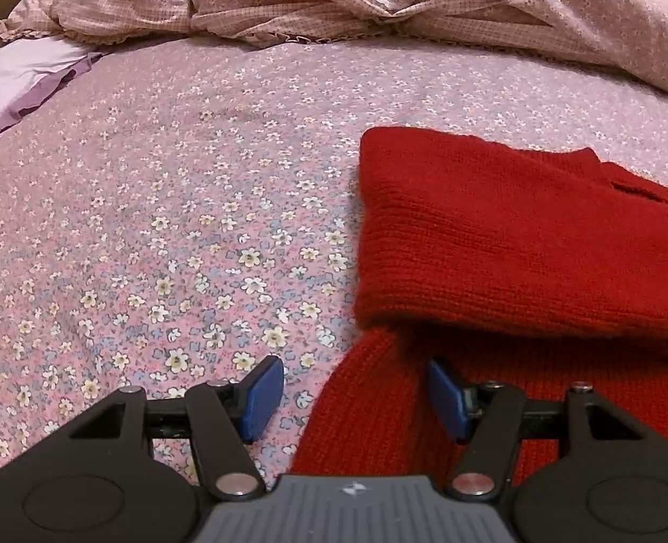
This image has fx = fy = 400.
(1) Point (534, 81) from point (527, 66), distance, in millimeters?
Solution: Close to 53 millimeters.
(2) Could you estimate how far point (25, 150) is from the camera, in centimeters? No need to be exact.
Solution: That's 34 centimeters.
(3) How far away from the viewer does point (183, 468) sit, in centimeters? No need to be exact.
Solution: The depth is 14 centimeters.
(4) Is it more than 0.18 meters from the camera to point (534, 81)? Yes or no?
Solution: Yes
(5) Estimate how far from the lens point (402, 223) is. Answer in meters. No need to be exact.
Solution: Depth: 0.17 meters.
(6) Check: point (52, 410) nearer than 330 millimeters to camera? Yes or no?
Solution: Yes
